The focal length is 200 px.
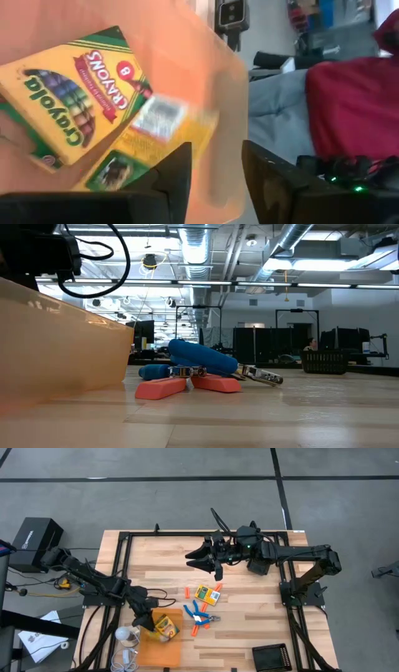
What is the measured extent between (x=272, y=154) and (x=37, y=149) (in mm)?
144

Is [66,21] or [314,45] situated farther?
[314,45]

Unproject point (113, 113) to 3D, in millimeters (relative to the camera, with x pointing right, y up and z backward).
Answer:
(-73, 1, -169)

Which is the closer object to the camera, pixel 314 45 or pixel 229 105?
pixel 229 105

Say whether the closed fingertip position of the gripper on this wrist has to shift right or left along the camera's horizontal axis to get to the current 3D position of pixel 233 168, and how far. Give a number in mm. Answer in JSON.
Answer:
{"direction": "right", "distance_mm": 30}

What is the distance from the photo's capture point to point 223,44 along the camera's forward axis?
233 millimetres

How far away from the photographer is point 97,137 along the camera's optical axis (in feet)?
0.52

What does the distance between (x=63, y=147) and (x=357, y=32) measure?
6150mm

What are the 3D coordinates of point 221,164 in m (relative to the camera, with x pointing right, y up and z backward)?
(0.026, -0.062, -0.253)

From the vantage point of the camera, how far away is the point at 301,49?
5262 millimetres

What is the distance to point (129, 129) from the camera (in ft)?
0.59

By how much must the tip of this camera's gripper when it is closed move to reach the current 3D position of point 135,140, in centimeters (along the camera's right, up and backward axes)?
(-6.6, -0.4, -6.4)

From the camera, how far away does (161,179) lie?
2.54 inches

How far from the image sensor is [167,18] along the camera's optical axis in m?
0.25

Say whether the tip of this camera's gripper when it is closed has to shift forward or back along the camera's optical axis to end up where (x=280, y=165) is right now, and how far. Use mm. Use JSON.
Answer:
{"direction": "back", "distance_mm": 33}

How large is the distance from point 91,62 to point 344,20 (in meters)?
6.21

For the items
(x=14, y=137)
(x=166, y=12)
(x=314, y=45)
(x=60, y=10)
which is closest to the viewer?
(x=14, y=137)

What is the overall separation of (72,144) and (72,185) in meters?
0.03

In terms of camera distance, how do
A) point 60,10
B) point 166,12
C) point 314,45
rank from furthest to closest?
point 314,45 → point 166,12 → point 60,10

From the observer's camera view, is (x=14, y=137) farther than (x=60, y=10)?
No

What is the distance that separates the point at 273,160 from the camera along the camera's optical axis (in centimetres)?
8.1

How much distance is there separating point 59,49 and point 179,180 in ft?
0.43

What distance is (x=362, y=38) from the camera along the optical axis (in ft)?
15.01

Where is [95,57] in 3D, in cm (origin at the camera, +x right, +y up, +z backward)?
(-8.3, 4.4, -15.8)

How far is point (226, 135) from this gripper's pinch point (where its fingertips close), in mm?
150

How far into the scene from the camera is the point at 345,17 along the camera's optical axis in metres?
4.77

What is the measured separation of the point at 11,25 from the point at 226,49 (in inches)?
7.50
